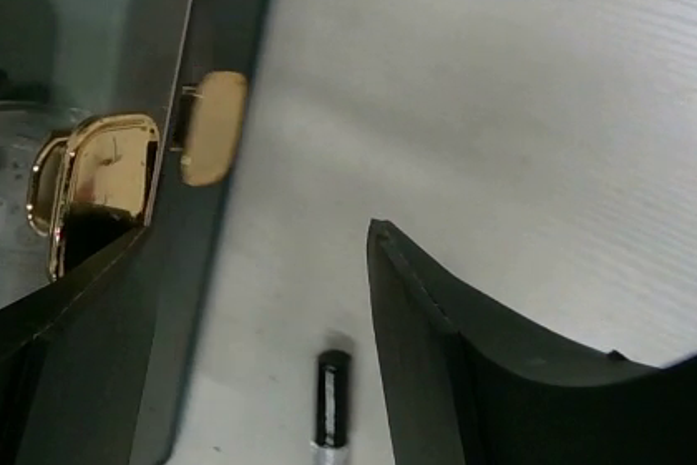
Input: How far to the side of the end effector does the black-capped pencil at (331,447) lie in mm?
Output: Right 23 mm.
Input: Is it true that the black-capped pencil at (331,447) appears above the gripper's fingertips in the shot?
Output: No.
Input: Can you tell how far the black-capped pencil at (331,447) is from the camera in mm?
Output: 258 mm.
